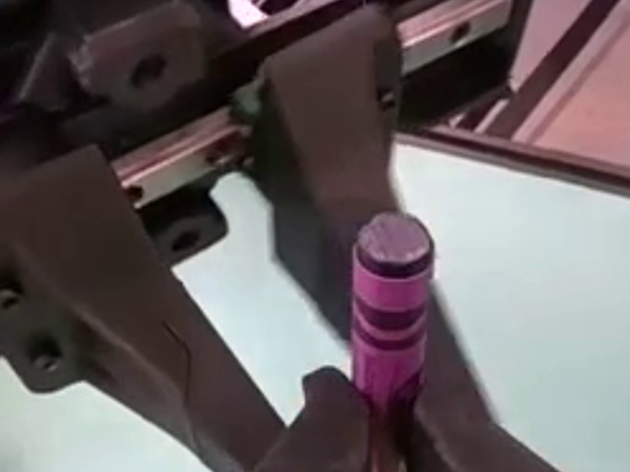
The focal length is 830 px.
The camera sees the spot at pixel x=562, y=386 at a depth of 0.332 meters.
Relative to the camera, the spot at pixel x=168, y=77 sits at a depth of 0.160 meters.
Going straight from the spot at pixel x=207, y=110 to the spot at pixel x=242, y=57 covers 0.013 meters.
